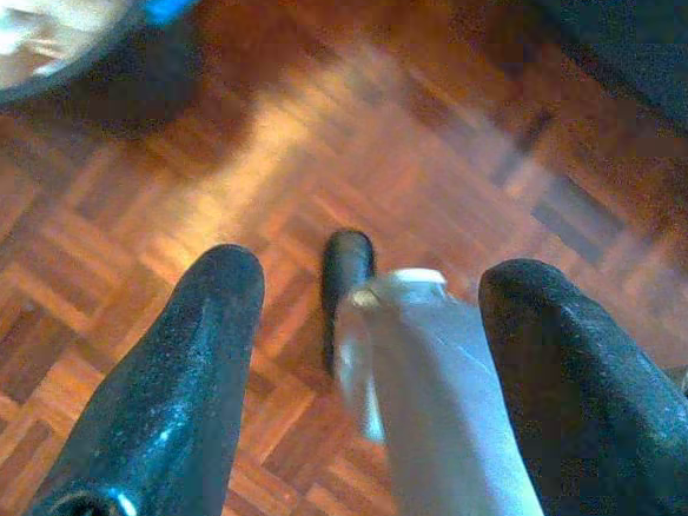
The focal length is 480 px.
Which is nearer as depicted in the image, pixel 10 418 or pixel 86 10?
pixel 86 10

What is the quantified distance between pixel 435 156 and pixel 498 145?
8.8 cm

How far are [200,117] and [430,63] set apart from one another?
0.311m

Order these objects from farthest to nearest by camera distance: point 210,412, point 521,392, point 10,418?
point 10,418 > point 521,392 > point 210,412

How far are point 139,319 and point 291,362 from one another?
0.669 ft

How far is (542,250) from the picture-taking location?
0.656 metres

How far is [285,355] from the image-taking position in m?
0.629

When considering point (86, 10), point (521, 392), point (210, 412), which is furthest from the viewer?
point (86, 10)

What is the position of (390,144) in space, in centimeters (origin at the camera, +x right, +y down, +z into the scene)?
(6.1, -15.0, 63.4)

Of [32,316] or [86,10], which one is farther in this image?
[32,316]

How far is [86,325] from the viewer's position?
61.0 cm

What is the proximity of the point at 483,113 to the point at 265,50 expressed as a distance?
0.301m

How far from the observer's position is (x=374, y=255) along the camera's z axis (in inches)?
24.97

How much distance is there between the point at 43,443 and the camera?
607 millimetres

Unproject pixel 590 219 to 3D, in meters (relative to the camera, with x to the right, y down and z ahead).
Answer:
(0.339, -0.052, 0.659)

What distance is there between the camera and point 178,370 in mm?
62

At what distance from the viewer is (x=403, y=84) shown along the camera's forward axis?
62.9cm

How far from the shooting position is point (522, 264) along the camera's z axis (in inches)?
3.74

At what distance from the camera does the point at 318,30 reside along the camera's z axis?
0.623m

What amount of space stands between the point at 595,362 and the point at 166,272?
1.998 ft

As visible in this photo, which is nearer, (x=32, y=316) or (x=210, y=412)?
(x=210, y=412)

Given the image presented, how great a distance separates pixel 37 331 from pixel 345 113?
19.19 inches

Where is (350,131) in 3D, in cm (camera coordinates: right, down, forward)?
(0.8, -16.7, 62.9)
